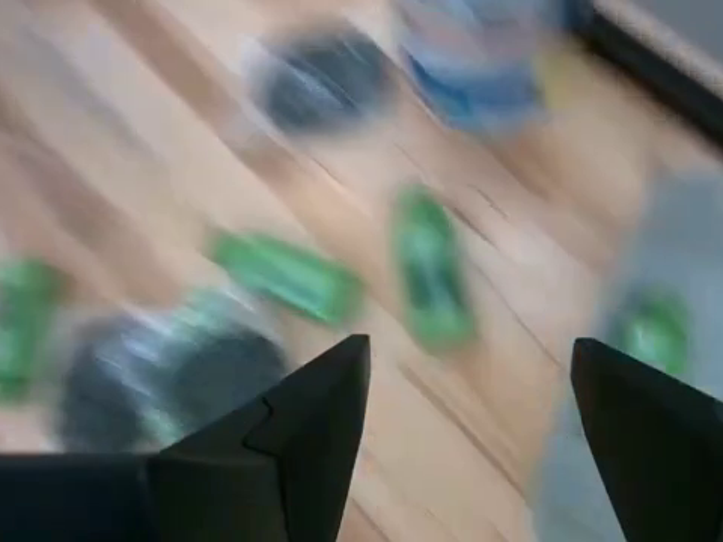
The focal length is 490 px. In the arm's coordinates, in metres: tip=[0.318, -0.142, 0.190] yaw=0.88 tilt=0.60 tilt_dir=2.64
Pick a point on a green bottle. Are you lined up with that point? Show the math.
Green bottle: at (651, 331)
Spot straight below the gripper: (484, 375)
Offset right in the picture ≈ 0.096 m
Offset up in the picture ≈ 0.024 m
Picture right, in the arm's axes = (cos(yaw), sin(yaw)) = (cos(0.88), sin(0.88)) = (0.637, 0.771)
Picture up, in the arm's axes = (-sin(yaw), cos(yaw)) = (-0.771, 0.637)
Move = offset right × picture right + offset up × picture up = 0.096 × (0.637, 0.771) + 0.024 × (-0.771, 0.637) = (0.043, 0.089) m
Goal = tip + move = (0.318, -0.142) + (0.043, 0.089) = (0.361, -0.053) m
Length of the move = √(0.043² + 0.089²) = 0.099 m
Lined up (within 0.02 m)? 0.099 ≥ 0.02, so no
